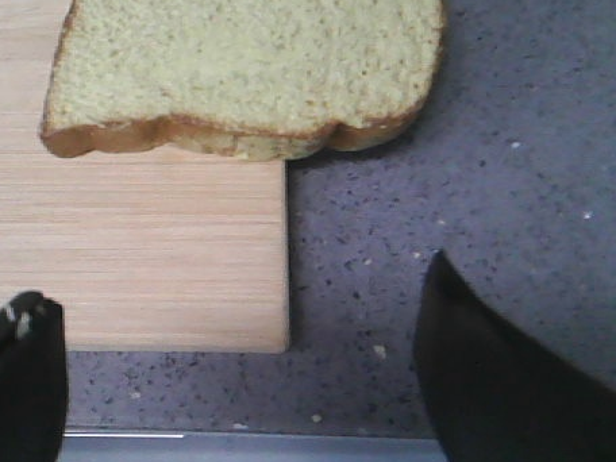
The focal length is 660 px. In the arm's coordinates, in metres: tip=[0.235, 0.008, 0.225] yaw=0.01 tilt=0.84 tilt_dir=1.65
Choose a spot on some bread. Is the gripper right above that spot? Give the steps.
Bread: at (247, 26)
Going straight down, the gripper lands at: (268, 409)
Error right in the image ~ 0.000 m
Error up in the image ~ 0.128 m
Image right, in the arm's axes = (cos(yaw), sin(yaw)) = (cos(0.01), sin(0.01)) = (1.000, 0.010)
Image up, in the arm's axes = (-sin(yaw), cos(yaw)) = (-0.010, 1.000)
Move = error right * image right + error up * image up = 0.000 * (1.000, 0.010) + 0.128 * (-0.010, 1.000) = (-0.001, 0.128) m
Target = tip + move = (0.235, 0.008) + (-0.001, 0.128) = (0.234, 0.136) m
Length of the move = sqrt((-0.001)**2 + 0.128**2) = 0.128 m
Lined up (within 0.02 m)? 0.128 >= 0.02, so no
